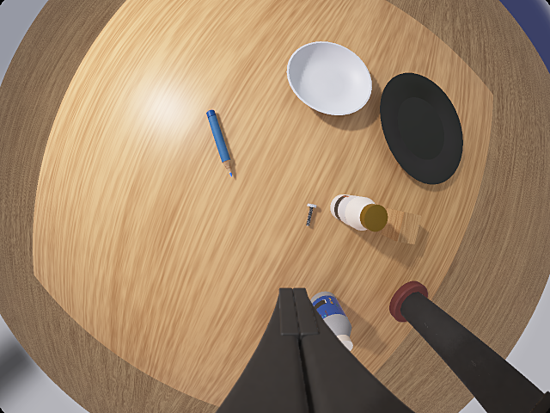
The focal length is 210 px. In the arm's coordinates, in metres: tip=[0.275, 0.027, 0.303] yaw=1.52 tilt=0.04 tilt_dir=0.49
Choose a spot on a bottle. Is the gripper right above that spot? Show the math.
Bottle: pixel (359, 212)
Spot straight below the gripper: (278, 223)
Offset right in the image ~ 0.090 m
Offset up in the image ~ 0.032 m
Image right, in the arm's axes = (cos(yaw), sin(yaw)) = (cos(1.52), sin(1.52)) = (0.051, 0.999)
Image up, in the arm's axes = (-sin(yaw), cos(yaw)) = (-0.999, 0.051)
Move = offset right * image right + offset up * image up = 0.090 * (0.051, 0.999) + 0.032 * (-0.999, 0.051) = (-0.027, 0.092) m
Goal = tip + move = (0.275, 0.027) + (-0.027, 0.092) = (0.248, 0.119) m
Length of the move = sqrt((-0.027)**2 + 0.092**2) = 0.096 m
Lined up (within 0.02 m)? 0.096 >= 0.02, so no
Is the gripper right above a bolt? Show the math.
Bolt: pixel (309, 212)
Spot straight below the gripper: (278, 223)
Offset right in the image ~ 0.047 m
Offset up in the image ~ 0.019 m
Image right, in the arm's axes = (cos(yaw), sin(yaw)) = (cos(1.52), sin(1.52)) = (0.051, 0.999)
Image up, in the arm's axes = (-sin(yaw), cos(yaw)) = (-0.999, 0.051)
Move = offset right * image right + offset up * image up = 0.047 * (0.051, 0.999) + 0.019 * (-0.999, 0.051) = (-0.017, 0.048) m
Goal = tip + move = (0.275, 0.027) + (-0.017, 0.048) = (0.258, 0.075) m
Length of the move = sqrt((-0.017)**2 + 0.048**2) = 0.051 m
Lined up (within 0.02 m)? 0.051 >= 0.02, so no
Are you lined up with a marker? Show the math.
Marker: pixel (219, 139)
Spot straight below the gripper: (278, 223)
Offset right in the image ~ -0.093 m
Offset up in the image ~ 0.127 m
Image right, in the arm's axes = (cos(yaw), sin(yaw)) = (cos(1.52), sin(1.52)) = (0.051, 0.999)
Image up, in the arm's axes = (-sin(yaw), cos(yaw)) = (-0.999, 0.051)
Move = offset right * image right + offset up * image up = -0.093 * (0.051, 0.999) + 0.127 * (-0.999, 0.051) = (-0.132, -0.086) m
Goal = tip + move = (0.275, 0.027) + (-0.132, -0.086) = (0.143, -0.059) m
Length of the move = sqrt((-0.132)**2 + (-0.086)**2) = 0.158 m
Lined up (within 0.02 m)? 0.158 >= 0.02, so no
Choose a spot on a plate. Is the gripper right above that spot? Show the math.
Plate: pixel (421, 128)
Spot straight below the gripper: (278, 223)
Offset right in the image ~ 0.266 m
Offset up in the image ~ 0.181 m
Image right, in the arm's axes = (cos(yaw), sin(yaw)) = (cos(1.52), sin(1.52)) = (0.051, 0.999)
Image up, in the arm's axes = (-sin(yaw), cos(yaw)) = (-0.999, 0.051)
Move = offset right * image right + offset up * image up = 0.266 * (0.051, 0.999) + 0.181 * (-0.999, 0.051) = (-0.167, 0.275) m
Goal = tip + move = (0.275, 0.027) + (-0.167, 0.275) = (0.108, 0.302) m
Length of the move = sqrt((-0.167)**2 + 0.275**2) = 0.322 m
Lined up (within 0.02 m)? 0.322 >= 0.02, so no
